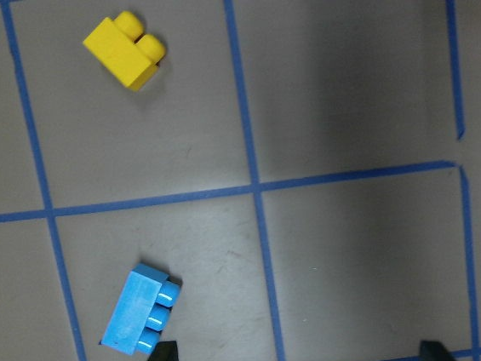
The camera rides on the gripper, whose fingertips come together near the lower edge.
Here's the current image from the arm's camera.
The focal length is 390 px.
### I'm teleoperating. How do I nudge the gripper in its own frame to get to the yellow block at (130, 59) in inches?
left 6.2 / up 7.0 / forward 10.3

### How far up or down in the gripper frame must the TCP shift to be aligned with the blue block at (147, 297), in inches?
down 3.0

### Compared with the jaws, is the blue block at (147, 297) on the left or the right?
left

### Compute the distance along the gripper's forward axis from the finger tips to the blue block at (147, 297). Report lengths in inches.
10.7

